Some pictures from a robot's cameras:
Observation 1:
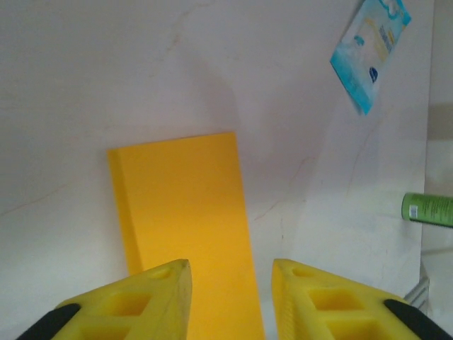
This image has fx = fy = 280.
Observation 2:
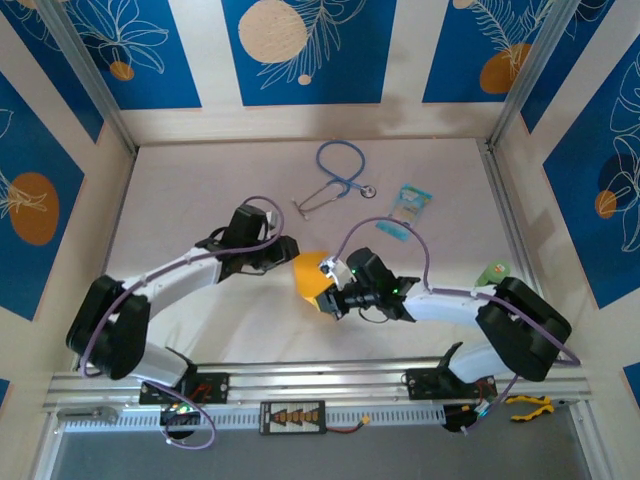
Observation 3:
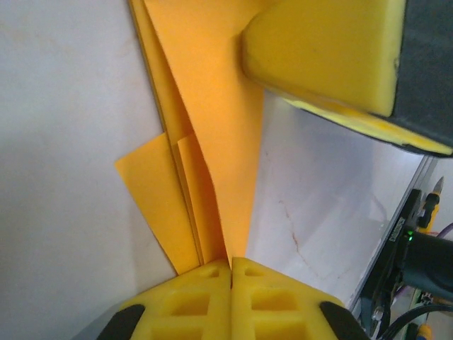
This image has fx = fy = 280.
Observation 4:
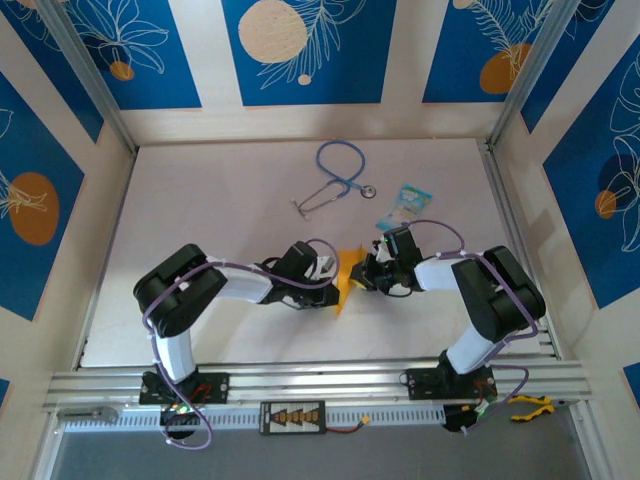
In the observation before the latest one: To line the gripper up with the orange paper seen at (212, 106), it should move 0.5 cm left and 5.5 cm up.
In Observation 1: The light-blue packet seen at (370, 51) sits 34.3 cm from the gripper's fingertips.
